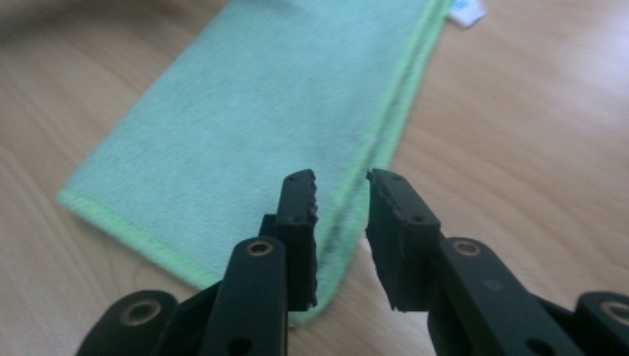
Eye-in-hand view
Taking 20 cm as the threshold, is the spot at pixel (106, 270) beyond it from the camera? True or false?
False.

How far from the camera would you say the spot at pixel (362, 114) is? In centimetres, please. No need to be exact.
17 cm.

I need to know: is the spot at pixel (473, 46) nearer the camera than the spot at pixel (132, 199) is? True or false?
False.

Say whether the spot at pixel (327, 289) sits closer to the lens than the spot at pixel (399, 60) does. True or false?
True.

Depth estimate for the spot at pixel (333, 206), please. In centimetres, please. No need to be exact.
14 cm.

